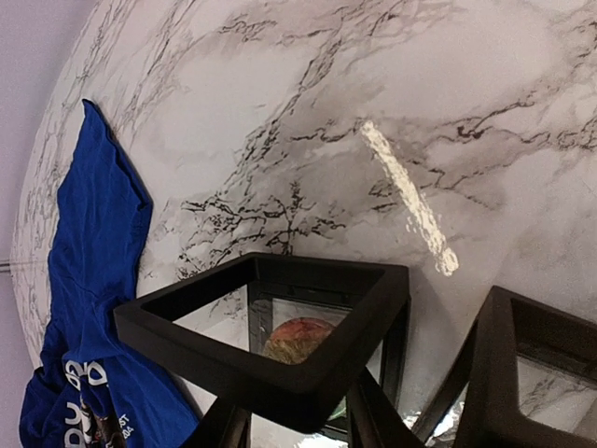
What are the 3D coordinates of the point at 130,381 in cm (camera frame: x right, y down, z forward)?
(-13.4, 13.2, 22.2)

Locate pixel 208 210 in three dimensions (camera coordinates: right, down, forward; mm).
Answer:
(-43, -6, 165)

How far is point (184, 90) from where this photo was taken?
0.18 m

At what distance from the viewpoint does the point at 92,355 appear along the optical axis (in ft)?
0.70

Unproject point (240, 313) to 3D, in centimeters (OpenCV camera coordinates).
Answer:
(-2.5, 4.5, 15.5)

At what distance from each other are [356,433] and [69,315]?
359mm

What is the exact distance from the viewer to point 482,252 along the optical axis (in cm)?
9.6

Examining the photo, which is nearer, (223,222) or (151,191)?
(223,222)

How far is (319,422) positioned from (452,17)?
0.441 ft

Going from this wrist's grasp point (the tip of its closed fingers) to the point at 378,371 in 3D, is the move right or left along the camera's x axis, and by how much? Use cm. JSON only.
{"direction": "right", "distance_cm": 3.1}

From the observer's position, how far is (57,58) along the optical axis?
1.121ft

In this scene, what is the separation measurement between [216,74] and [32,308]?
612 millimetres

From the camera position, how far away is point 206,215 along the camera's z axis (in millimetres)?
166

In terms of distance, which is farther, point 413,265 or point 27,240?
point 27,240

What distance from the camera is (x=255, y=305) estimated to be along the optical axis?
0.14m

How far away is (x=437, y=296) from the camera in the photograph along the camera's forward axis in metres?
0.10

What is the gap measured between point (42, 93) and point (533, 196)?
0.59 m

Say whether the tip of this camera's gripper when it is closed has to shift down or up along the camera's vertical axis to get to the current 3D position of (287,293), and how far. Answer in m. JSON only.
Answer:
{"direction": "up", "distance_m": 0.023}

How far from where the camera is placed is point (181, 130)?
0.18m

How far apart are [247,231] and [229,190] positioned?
2.3 centimetres

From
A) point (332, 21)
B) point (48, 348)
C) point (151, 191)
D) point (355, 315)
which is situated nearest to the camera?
point (355, 315)

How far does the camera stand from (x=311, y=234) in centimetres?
13.2

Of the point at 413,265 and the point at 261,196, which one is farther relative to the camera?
the point at 261,196

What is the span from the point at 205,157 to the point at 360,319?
0.13m

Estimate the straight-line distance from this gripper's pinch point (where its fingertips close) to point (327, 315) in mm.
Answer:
35

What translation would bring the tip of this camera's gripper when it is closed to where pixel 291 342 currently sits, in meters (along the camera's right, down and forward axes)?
(-0.001, -0.005, 0.027)

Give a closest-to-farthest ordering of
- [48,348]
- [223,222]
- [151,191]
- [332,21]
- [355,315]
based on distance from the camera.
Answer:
[355,315] < [332,21] < [223,222] < [151,191] < [48,348]
